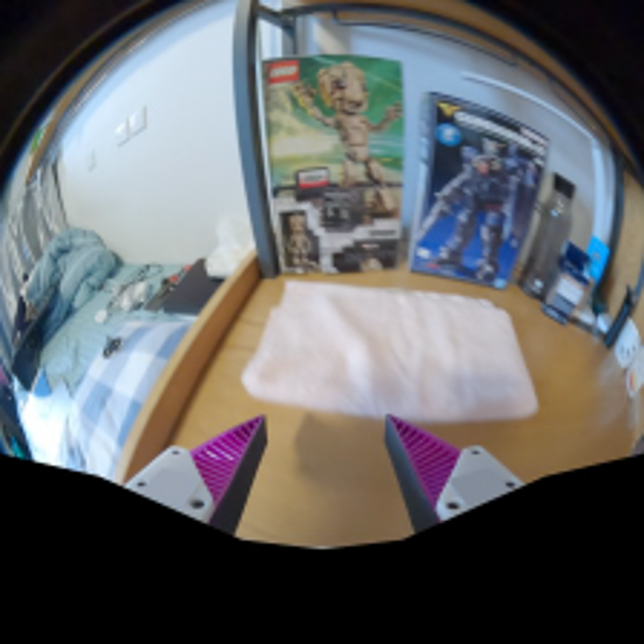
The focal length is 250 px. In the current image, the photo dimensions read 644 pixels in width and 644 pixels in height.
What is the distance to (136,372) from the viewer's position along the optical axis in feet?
1.006

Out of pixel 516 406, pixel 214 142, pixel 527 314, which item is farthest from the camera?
pixel 214 142

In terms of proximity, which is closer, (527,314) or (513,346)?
(513,346)

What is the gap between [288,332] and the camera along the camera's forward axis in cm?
31.6

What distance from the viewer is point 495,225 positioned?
29.6 centimetres

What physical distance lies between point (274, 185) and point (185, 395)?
0.994 feet

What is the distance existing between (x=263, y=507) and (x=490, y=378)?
28.1cm

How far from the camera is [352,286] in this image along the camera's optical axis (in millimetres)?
393

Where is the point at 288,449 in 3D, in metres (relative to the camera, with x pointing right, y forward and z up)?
(-0.033, 0.220, -0.125)

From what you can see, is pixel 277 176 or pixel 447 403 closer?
pixel 447 403

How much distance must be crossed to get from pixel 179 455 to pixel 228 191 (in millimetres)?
609

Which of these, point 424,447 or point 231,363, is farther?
point 231,363

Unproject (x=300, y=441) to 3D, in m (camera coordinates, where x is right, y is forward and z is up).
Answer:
(-0.022, 0.227, -0.118)

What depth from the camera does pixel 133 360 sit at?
0.329m

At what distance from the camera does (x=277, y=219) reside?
35.4 centimetres

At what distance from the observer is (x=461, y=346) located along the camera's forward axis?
28.1cm

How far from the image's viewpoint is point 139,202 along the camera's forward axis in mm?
596

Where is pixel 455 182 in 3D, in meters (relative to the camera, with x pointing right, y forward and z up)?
(0.184, 0.272, 0.192)

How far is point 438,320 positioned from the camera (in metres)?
0.315

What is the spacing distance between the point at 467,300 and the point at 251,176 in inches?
14.37

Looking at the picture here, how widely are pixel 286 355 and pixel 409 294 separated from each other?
20.0 centimetres

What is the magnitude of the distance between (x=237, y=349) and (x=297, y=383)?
0.347 feet

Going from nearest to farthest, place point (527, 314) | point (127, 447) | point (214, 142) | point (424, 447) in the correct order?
point (424, 447) → point (127, 447) → point (527, 314) → point (214, 142)
